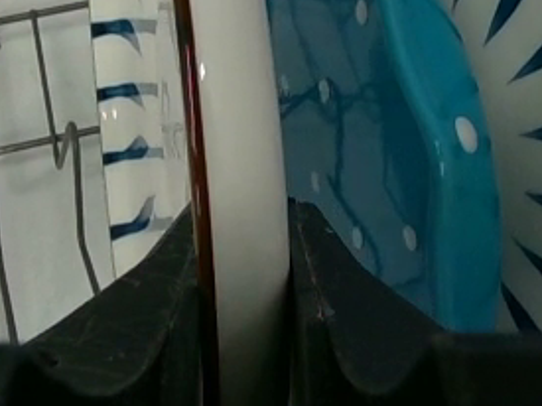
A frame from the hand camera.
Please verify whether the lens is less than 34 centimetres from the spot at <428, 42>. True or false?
True.
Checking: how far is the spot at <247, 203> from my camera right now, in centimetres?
Roughly 10.2 centimetres from the viewpoint.
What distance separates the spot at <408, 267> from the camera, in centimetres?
19.1 centimetres.
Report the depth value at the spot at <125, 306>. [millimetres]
94 millimetres, roughly.
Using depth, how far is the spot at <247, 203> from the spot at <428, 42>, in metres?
That's roughly 0.093 metres.
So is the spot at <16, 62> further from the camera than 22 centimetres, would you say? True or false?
True.
